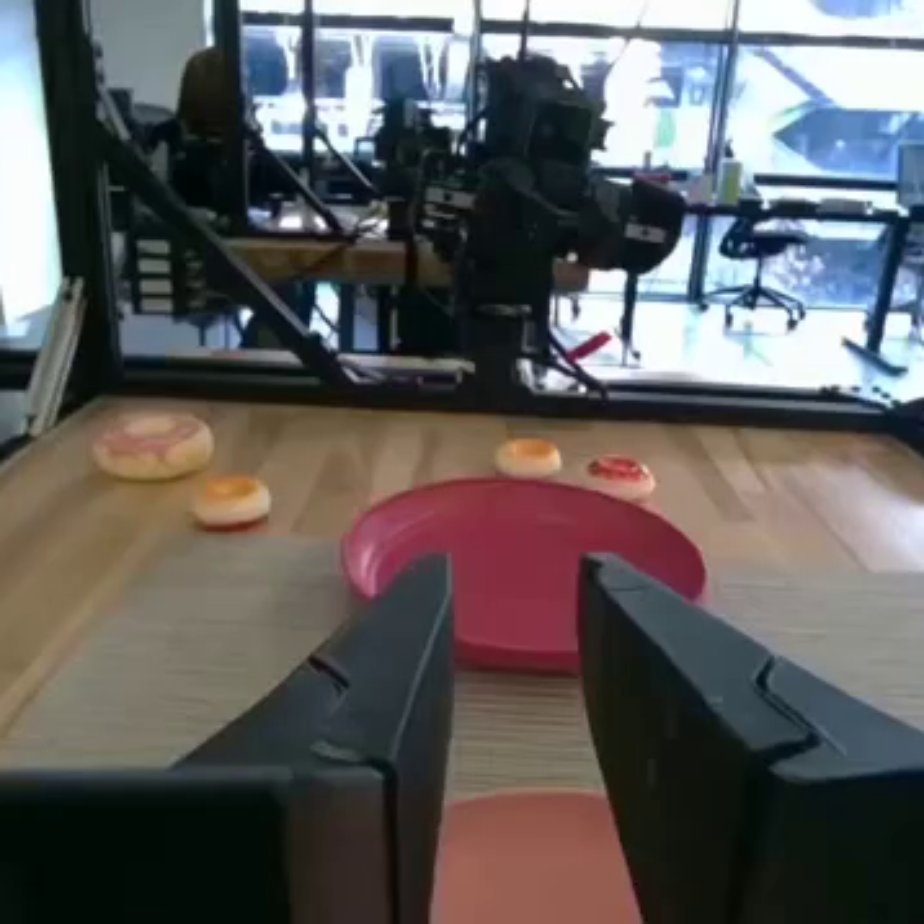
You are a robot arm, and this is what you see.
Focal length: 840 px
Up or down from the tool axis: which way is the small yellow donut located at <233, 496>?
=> Down.
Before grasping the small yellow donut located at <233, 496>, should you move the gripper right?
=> No.
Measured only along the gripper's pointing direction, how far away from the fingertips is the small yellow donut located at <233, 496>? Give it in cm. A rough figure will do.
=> 39 cm.
